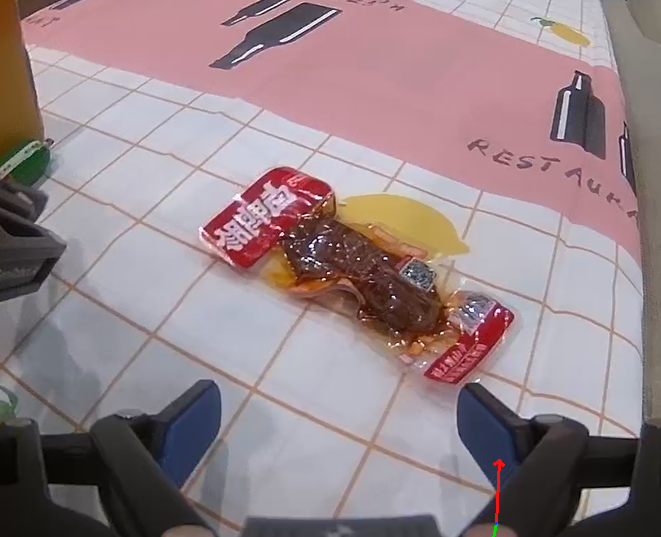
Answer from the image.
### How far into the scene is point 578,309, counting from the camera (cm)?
22.9

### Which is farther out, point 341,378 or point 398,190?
point 398,190

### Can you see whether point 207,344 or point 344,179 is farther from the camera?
point 344,179

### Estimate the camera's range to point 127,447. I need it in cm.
7.8

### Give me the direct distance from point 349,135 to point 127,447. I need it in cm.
26.1

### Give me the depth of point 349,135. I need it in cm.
31.0

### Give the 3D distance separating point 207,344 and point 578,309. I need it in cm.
17.2

